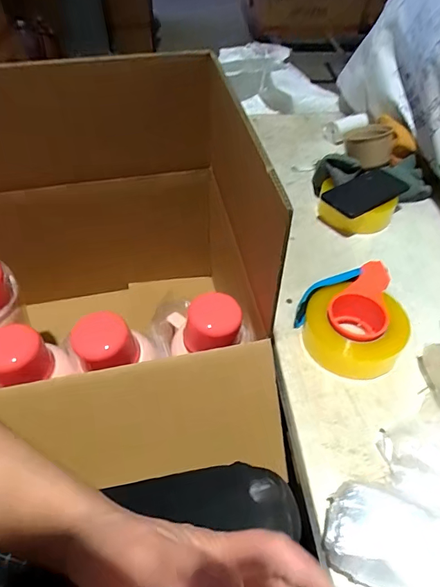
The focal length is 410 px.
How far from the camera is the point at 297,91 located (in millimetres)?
1069

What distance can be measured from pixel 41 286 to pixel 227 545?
78.0cm

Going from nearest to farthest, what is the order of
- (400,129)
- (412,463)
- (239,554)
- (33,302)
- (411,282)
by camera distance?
1. (239,554)
2. (412,463)
3. (411,282)
4. (400,129)
5. (33,302)

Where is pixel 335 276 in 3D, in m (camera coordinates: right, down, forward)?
(0.168, -0.025, 0.591)

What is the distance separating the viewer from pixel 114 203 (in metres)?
0.728

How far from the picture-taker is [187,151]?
1.083 metres

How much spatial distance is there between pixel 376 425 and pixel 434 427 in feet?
0.222

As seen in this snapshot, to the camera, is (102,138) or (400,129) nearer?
(400,129)

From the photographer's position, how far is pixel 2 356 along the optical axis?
550 millimetres

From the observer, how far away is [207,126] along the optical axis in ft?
3.212

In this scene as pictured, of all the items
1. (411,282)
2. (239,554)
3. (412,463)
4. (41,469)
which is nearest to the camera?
(239,554)

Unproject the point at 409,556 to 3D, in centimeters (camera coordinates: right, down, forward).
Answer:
(17.2, 24.0, 37.2)

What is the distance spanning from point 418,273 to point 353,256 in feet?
0.363

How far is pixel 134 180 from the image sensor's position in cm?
76.7

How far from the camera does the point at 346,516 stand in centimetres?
38.2

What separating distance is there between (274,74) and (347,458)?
37.22 inches

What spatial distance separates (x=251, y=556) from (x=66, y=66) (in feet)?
2.236

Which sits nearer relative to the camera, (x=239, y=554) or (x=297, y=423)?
(x=239, y=554)

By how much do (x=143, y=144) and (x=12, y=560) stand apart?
85.2 centimetres

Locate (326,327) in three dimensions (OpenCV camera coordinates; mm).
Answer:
(147, 47, 560)

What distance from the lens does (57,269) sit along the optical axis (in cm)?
86.9

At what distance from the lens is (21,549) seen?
10.87 inches

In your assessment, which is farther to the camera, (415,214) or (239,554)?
(415,214)
